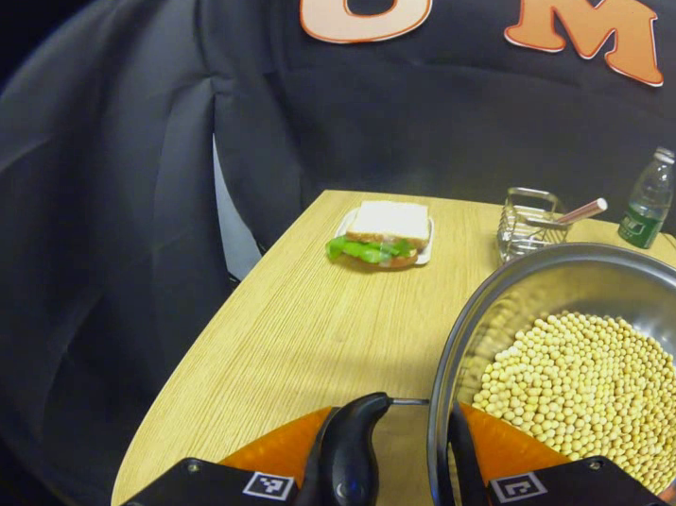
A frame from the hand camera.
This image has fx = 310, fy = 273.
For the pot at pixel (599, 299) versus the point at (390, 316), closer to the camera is the pot at pixel (599, 299).
